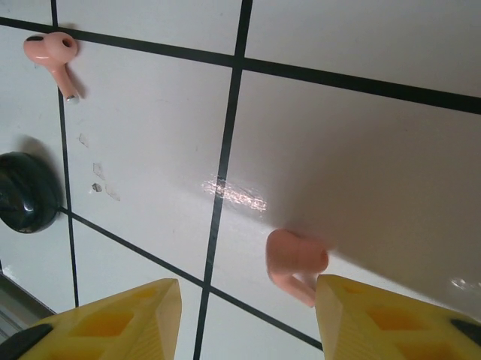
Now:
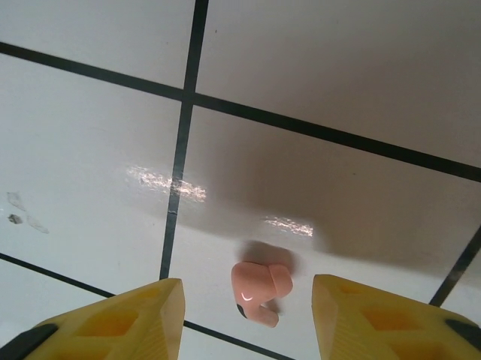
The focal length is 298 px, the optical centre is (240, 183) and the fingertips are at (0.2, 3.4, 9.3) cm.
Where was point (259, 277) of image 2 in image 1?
[292, 246]
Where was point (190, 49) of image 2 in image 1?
[240, 17]
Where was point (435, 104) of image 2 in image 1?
out of view
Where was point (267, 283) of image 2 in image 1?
[299, 254]
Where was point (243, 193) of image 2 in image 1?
[285, 161]
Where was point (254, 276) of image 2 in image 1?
[287, 245]
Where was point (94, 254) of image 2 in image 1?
[154, 222]
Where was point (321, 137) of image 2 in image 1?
[367, 92]
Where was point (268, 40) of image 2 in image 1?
out of view
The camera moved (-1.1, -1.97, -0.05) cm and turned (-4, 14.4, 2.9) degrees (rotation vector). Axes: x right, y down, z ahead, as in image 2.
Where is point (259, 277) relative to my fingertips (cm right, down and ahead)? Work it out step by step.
Same point in image 1: (292, 246)
Lens distortion: small
With the camera's turn undone = (292, 246) rotated by (4, -14.4, -2.9) degrees = (219, 223)
Disparity in y = 223 − 277 = -54 px
Pixels from centre = 223 − 183 = 40 px
Depth = (focal length × move down − pixels from centre × move ahead) / disparity = (298 × (-1.97) − 40 × (-0.05)) / (-54) = (-587.06 − (-2)) / (-54) = -585.06 / (-54) = 10.8 cm
Right of the camera = (x − centre x) × depth / focal length = (259 − 240) × 10.8 / 298 = 0.7 cm
Down from the camera = (y − centre y) × depth / focal length = (277 − 183) × 10.8 / 298 = 3.4 cm
Offset = (right, down, depth) − fingertips = (0.7, 3.4, 10.8) − (0.2, 3.4, 9.3) = (0.5, 0.0, 1.5) cm
Between the fingers? maybe
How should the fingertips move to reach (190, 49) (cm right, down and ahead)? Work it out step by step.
Same point in image 1: (240, 17)
Lens distortion: small
With the camera's turn undone = (240, 17) rotated by (4, -14.4, -2.9) degrees = (152, -16)
Disparity in y = -16 − 49 = -65 px
Pixels from centre = -16 − 183 = -199 px
Depth = (focal length × move down − pixels from centre × move ahead) / disparity = (298 × (-1.97) − (-199) × (-0.05)) / (-65) = (-587.06 − 9.95) / (-65) = -597.01 / (-65) = 9.2 cm
Right of the camera = (x − centre x) × depth / focal length = (190 − 240) × 9.2 / 298 = -1.5 cm
Down from the camera = (y − centre y) × depth / focal length = (49 − 183) × 9.2 / 298 = -4.1 cm
Offset = (right, down, depth) − fingertips = (-1.5, -4.1, 9.2) − (0.2, 3.4, 9.3) = (-1.7, -7.5, -0.1) cm
Between the fingers? no
